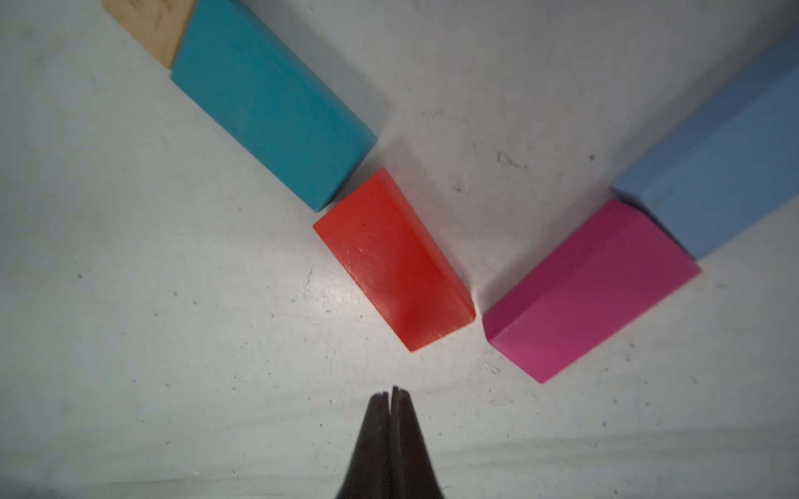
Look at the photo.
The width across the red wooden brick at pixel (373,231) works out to 30 mm.
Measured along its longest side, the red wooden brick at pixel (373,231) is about 57 mm.
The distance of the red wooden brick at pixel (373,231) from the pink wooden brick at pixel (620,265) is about 76 mm.
